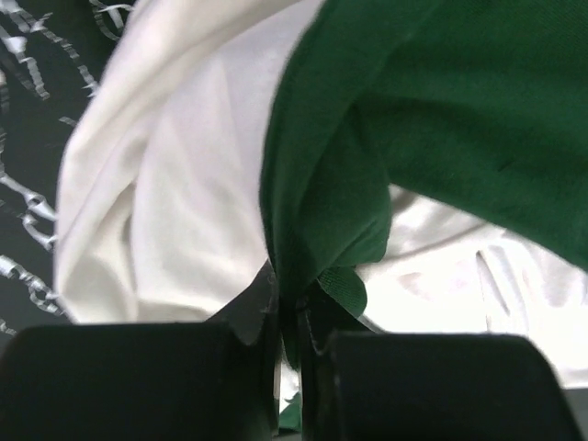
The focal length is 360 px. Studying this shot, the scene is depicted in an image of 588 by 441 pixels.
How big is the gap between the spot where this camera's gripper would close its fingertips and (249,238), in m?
0.032

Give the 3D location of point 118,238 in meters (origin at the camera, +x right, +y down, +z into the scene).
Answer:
(-0.089, 0.007, 0.179)

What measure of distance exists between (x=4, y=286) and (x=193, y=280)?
154 millimetres

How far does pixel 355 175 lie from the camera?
0.143 metres

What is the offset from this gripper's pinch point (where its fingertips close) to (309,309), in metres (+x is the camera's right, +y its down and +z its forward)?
(0.006, 0.003, -0.054)

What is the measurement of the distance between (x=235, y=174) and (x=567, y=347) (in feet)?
0.622

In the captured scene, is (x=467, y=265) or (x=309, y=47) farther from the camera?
(x=467, y=265)

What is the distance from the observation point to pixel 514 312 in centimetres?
17.3

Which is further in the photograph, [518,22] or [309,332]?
[518,22]

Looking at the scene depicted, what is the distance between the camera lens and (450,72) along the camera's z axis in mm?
133

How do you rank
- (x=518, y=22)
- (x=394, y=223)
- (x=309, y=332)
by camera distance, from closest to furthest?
1. (x=309, y=332)
2. (x=518, y=22)
3. (x=394, y=223)

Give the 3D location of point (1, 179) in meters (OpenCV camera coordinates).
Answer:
(-0.165, -0.025, 0.199)

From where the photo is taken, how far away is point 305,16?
13.5cm

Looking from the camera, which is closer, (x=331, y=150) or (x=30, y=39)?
(x=331, y=150)

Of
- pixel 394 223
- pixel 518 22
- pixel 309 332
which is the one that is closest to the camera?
pixel 309 332

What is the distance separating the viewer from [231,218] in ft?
0.550

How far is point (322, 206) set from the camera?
13.7cm

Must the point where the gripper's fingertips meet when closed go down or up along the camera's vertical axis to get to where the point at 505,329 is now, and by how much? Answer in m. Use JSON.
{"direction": "down", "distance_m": 0.033}

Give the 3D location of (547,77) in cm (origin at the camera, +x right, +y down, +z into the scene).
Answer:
(9.4, -5.4, 13.2)

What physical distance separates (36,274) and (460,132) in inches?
10.18

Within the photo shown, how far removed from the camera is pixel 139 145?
6.33 inches

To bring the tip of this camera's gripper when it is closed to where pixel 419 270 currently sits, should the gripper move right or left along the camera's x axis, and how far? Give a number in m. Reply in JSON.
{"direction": "right", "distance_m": 0.060}

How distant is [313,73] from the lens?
136 mm

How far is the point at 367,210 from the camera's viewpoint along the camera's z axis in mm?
144

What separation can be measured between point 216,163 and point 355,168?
0.061 m

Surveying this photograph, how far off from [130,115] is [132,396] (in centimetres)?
15.3

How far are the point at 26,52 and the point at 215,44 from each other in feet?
0.310
